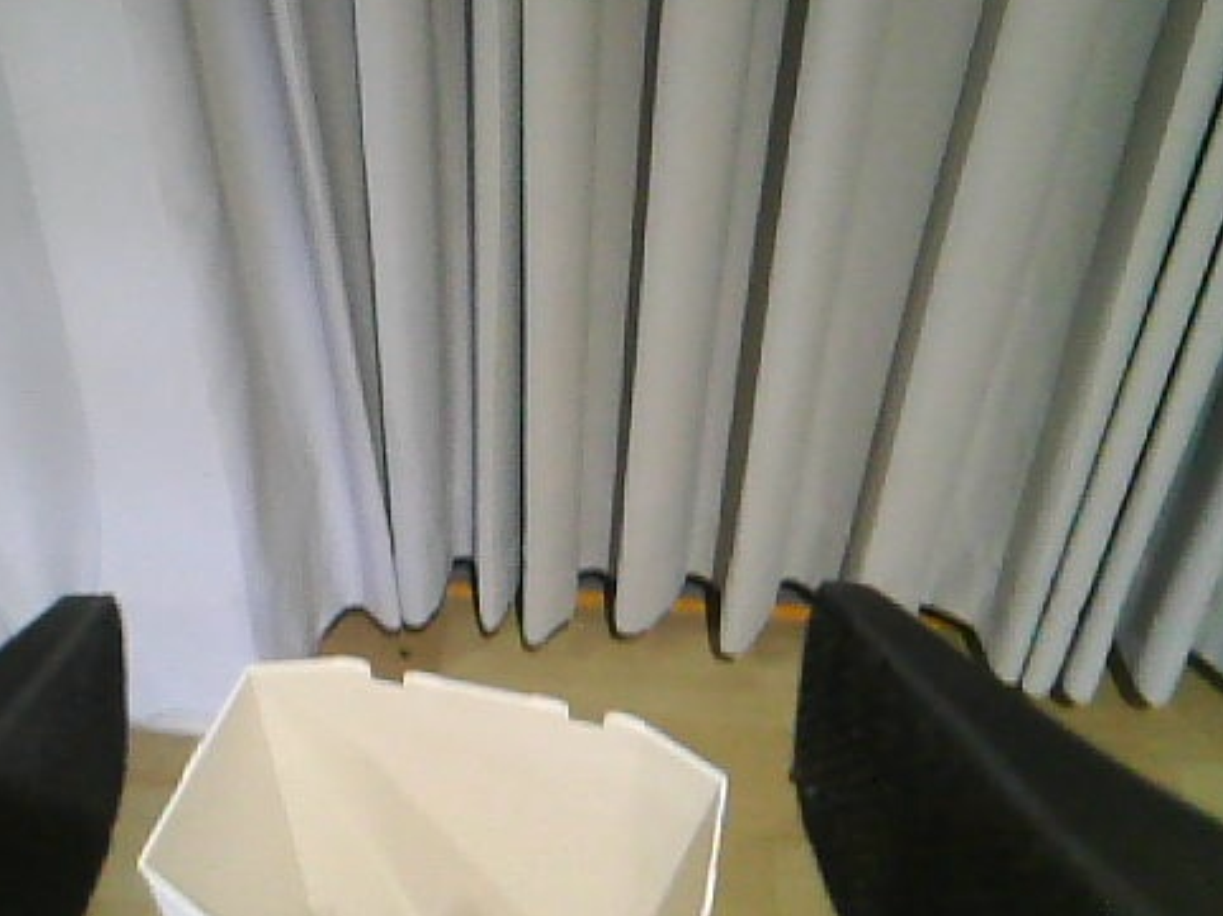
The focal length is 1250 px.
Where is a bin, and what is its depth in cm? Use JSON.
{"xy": [445, 841], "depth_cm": 88.4}
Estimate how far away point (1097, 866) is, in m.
0.074
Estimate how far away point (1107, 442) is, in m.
1.114
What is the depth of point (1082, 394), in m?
1.107
